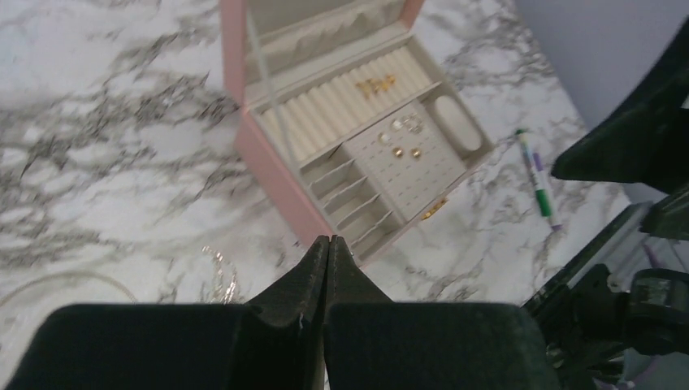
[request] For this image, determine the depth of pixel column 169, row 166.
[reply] Maybe 33.8cm.
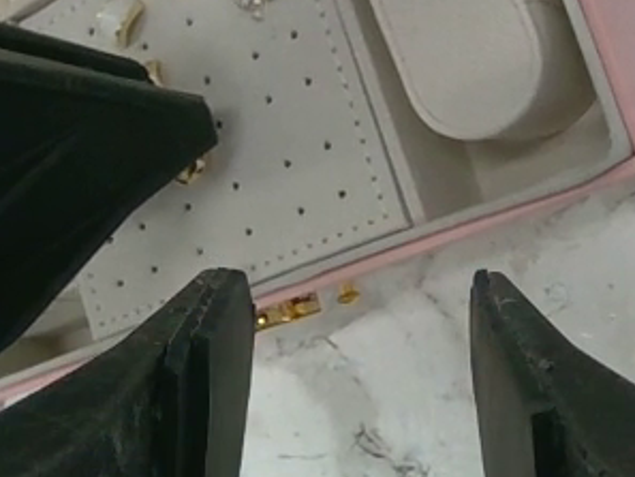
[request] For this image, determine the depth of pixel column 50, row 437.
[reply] Maybe 8.5cm.
